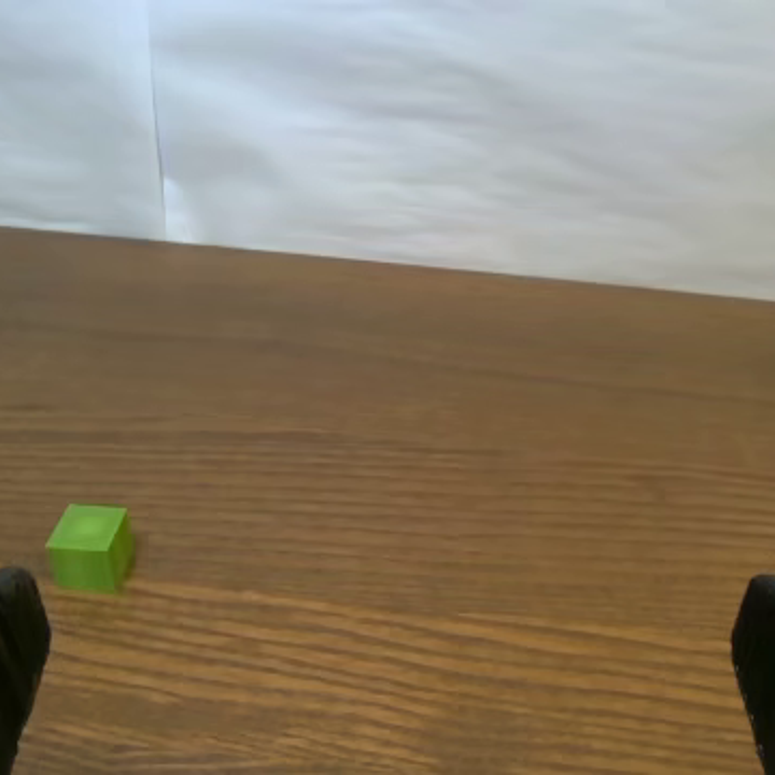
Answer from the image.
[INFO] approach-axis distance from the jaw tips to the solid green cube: 15.5cm
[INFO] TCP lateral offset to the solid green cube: Left 12.8cm
